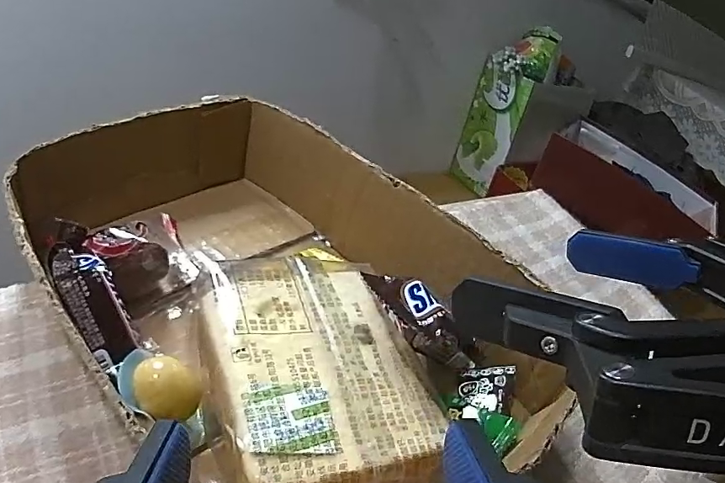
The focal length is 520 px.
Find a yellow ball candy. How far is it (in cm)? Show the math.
Position in the image: (166, 390)
Endpoints: (135, 373), (199, 405)
Size in pixels = sqrt((199 - 135)^2 + (405 - 373)^2) = 72 px
Real size ≈ 2.6 cm
Distance from the camera = focal length * real size / size in pixels = 520 * 2.6 / 72 = 18.8 cm
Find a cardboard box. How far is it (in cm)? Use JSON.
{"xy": [245, 177], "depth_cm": 34.1}
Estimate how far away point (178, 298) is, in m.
0.254
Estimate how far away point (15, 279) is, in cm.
65.0
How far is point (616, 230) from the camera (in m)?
0.693
